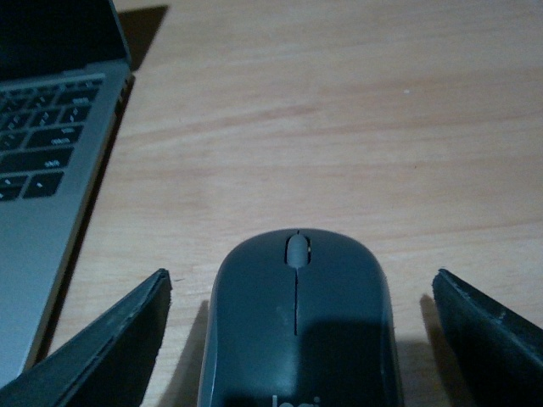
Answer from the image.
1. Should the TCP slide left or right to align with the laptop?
left
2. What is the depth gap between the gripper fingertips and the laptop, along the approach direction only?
approximately 2.9 in
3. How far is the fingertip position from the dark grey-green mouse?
approximately 0.6 in
